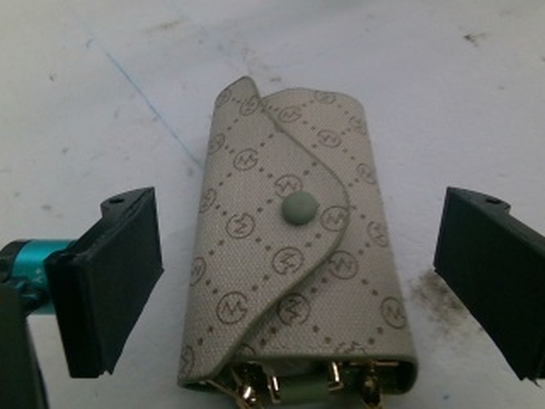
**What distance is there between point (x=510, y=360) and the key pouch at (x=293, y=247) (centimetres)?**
5.3 centimetres.

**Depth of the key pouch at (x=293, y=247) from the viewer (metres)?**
0.100 metres.

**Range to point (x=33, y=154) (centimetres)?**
16.3 centimetres.

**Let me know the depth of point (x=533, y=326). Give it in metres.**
0.070 metres.

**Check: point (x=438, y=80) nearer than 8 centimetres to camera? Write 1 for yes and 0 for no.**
0

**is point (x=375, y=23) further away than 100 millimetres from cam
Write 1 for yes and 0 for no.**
1

